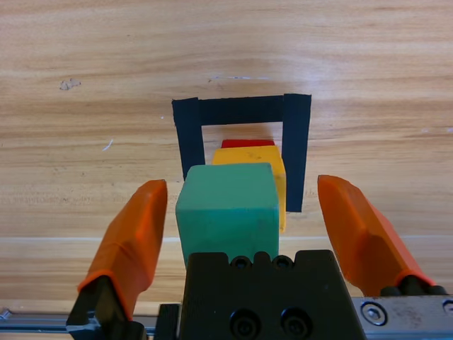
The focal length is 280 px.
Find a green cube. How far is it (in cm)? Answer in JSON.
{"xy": [227, 211], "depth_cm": 11.0}
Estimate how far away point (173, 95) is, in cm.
20.7
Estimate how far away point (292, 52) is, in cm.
18.9
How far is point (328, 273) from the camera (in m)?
0.074
